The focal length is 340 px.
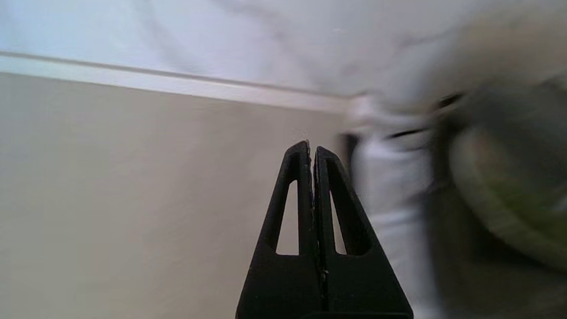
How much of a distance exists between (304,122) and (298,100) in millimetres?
48

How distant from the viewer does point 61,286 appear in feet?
1.399

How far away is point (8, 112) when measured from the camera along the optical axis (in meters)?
0.569

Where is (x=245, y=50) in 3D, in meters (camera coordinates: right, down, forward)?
(-0.065, -0.187, 0.579)

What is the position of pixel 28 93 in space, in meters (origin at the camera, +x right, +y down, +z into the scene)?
(-0.466, -0.121, 0.598)

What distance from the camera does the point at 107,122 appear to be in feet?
1.902

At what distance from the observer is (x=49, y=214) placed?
1.565 feet

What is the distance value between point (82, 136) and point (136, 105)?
0.105 metres

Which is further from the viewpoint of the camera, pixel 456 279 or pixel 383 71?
pixel 383 71

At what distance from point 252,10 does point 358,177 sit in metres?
0.315

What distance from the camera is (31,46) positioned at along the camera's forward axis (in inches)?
22.48

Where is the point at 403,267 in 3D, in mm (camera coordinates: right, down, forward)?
(169, 152, 471)

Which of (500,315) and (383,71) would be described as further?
(383,71)

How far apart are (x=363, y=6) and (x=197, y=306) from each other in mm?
501

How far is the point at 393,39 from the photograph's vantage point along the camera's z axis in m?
0.567

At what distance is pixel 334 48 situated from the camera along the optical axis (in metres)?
0.578

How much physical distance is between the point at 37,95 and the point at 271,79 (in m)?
0.429

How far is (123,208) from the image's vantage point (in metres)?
0.492

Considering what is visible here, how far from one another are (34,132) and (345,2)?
1.809ft

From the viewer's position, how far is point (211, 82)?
625 millimetres
